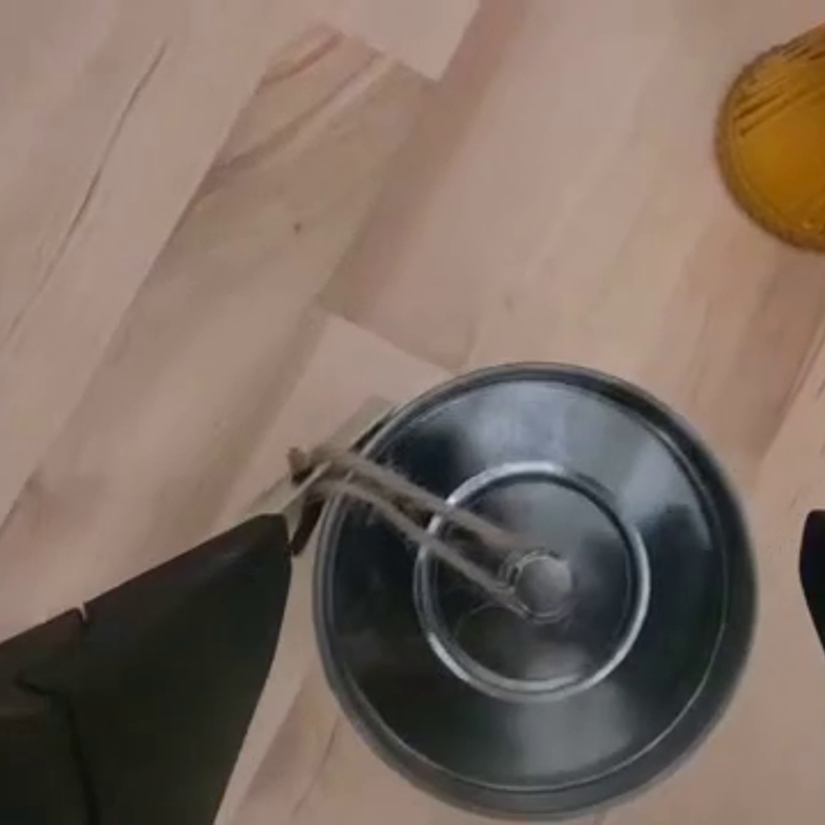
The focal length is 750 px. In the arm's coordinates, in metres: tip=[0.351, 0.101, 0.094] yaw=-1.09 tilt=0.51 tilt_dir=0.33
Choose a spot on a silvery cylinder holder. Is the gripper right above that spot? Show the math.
Silvery cylinder holder: pixel (532, 583)
Where the gripper would land: (533, 541)
Gap right in the picture ≈ 0.000 m
Gap up in the picture ≈ -0.007 m
Picture right, in the arm's axes = (cos(yaw), sin(yaw)) = (cos(-1.09), sin(-1.09)) = (0.462, -0.887)
Picture up, in the arm's axes = (-sin(yaw), cos(yaw)) = (0.887, 0.462)
Move = gap right × picture right + gap up × picture up = 0.000 × (0.462, -0.887) + (-0.007) × (0.887, 0.462) = (-0.006, -0.003) m
Goal = tip + move = (0.351, 0.101) + (-0.006, -0.003) = (0.345, 0.098) m
Length of the move = √((-0.006)² + (-0.003)²) = 0.007 m
Lined up (within 0.02 m)? 0.007 < 0.02, so yes
